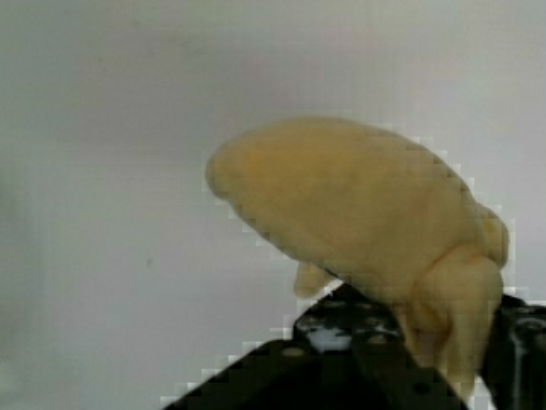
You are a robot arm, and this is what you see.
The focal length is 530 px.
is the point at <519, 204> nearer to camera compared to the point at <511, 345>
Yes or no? no
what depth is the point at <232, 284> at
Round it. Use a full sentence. The distance from the camera to the point at <232, 284> comes out to 0.27 meters.
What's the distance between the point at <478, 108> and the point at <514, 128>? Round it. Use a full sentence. The actual distance between the point at <478, 108> and the point at <514, 128> is close to 0.02 meters.
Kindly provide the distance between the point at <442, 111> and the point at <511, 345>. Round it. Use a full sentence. A straight line from the point at <442, 111> to the point at <511, 345> would be 0.16 meters long.
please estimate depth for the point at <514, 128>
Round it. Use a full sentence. The point at <514, 128> lies at roughly 0.26 meters from the camera.
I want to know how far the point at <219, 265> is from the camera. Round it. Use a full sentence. Looking through the camera, the point at <219, 265> is about 0.27 meters away.
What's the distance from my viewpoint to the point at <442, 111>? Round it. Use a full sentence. Measured from the camera, the point at <442, 111> is 0.26 meters away.
